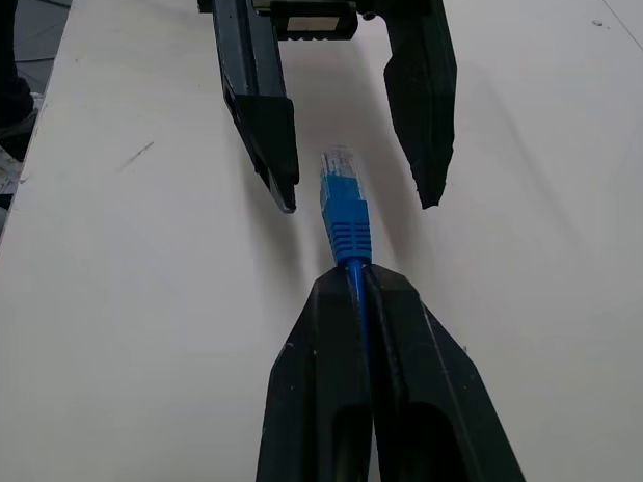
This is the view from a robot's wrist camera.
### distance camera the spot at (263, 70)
~11.4 cm

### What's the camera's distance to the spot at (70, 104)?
~18.7 cm

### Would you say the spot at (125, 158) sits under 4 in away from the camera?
Nope

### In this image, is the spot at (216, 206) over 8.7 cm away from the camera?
Yep

